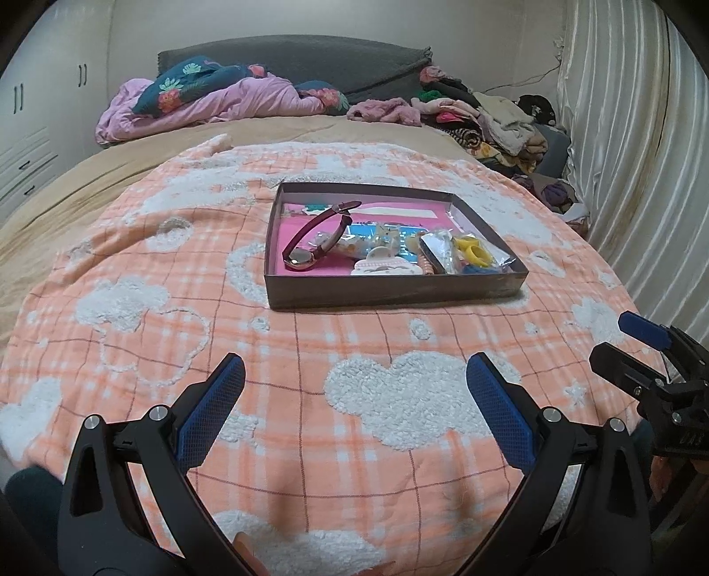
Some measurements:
### The point at (530, 266) — depth?
(A) 10.5 cm
(B) 5.7 cm
(C) 35.9 cm
(D) 19.4 cm
C

### Let me know the depth of the point at (296, 68).
(A) 148.3 cm
(B) 243.0 cm
A

### Is it the case that the point at (294, 268) lies farther from the camera than the point at (127, 370)?
(A) No
(B) Yes
B

### What's the camera's distance to the point at (345, 423)?
(A) 18.1 cm
(B) 65.4 cm
(C) 9.5 cm
(D) 34.4 cm
A

### Tell me the distance from the viewpoint to the point at (256, 413).
(A) 17.4 cm
(B) 10.3 cm
A

### How much distance separates the camera from the point at (145, 266)?
(A) 53.3 cm
(B) 26.7 cm
B

